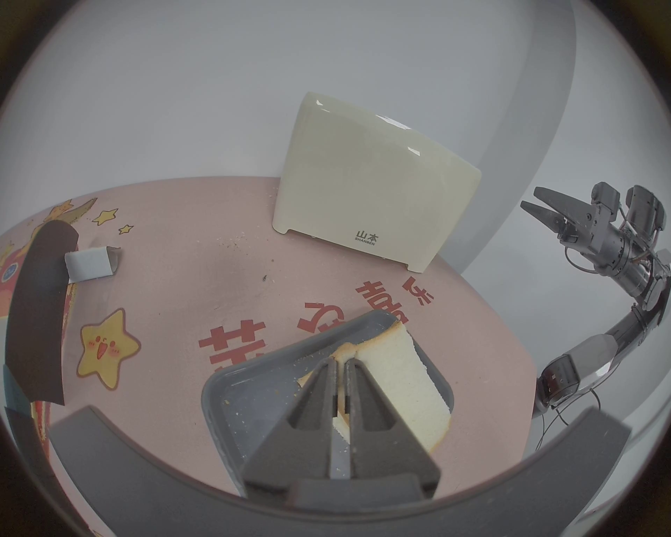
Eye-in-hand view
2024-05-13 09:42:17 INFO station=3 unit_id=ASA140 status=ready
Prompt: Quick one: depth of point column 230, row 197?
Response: Point column 230, row 197 appears at a camera distance of 24.4 cm.

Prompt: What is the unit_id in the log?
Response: ASA140

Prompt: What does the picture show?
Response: A gripper reaches over bread on a grey tray, on a pink table with a cream toaster and another robot arm nearby.

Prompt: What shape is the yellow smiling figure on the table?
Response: A five-pointed star

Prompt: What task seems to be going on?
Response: The gripper seems to be picking up or placing bread on the tray.

